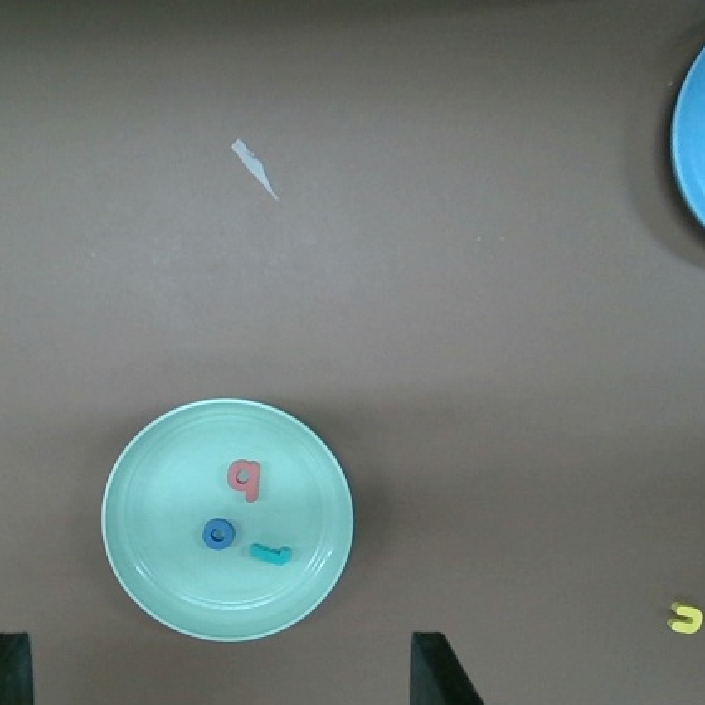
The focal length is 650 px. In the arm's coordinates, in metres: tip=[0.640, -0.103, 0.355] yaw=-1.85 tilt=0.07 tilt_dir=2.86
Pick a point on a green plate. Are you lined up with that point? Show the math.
Green plate: pixel (243, 591)
Spot straight below the gripper: (250, 415)
Error right in the picture ≈ -0.010 m
Error up in the picture ≈ -0.149 m
Picture right, in the arm's axes = (cos(yaw), sin(yaw)) = (cos(-1.85), sin(-1.85)) = (-0.276, -0.961)
Picture up, in the arm's axes = (-sin(yaw), cos(yaw)) = (0.961, -0.276)
Move = error right × picture right + error up × picture up = -0.010 × (-0.276, -0.961) + (-0.149) × (0.961, -0.276) = (-0.140, 0.051) m
Target = tip + move = (0.640, -0.103) + (-0.140, 0.051) = (0.500, -0.052) m
Distance to move = √((-0.140)² + 0.051²) = 0.149 m
Lined up (within 0.02 m)? 0.149 ≥ 0.02, so no
